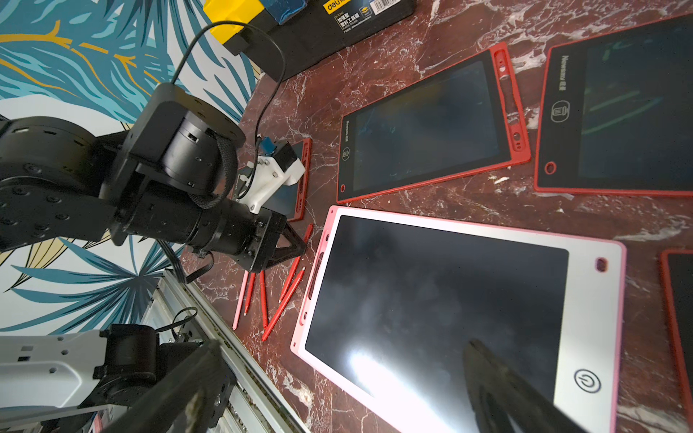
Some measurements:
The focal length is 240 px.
Query: From the camera, how far is the spot at (214, 399)? Measure in inches. Use a full sentence.
Result: The spot at (214, 399) has a depth from the camera of 3.6 in.
Query: dist the spot at (52, 201) to the spot at (216, 210)? Measure in inches. Use a full sentence.
Result: Taking depth into account, the spot at (52, 201) and the spot at (216, 210) are 4.2 in apart.
Query: Find the depth of the spot at (179, 392). Measure in inches. Use a full sentence.
Result: From the viewpoint of this photo, the spot at (179, 392) is 2.8 in away.
Query: how far between the spot at (541, 226) and the spot at (214, 399)
Measure in inches. Use a full sentence.
Result: distance from the spot at (541, 226) to the spot at (214, 399) is roughly 10.0 in
Query: Which has the lower depth value, the spot at (52, 201) or the spot at (541, 226)? Use a full sentence.
Result: Of the two, the spot at (52, 201) and the spot at (541, 226), the one nearest the camera is the spot at (52, 201).
Query: Is the separation between the spot at (153, 210) and the camera under 6.1 in? (Y/N)
Result: N
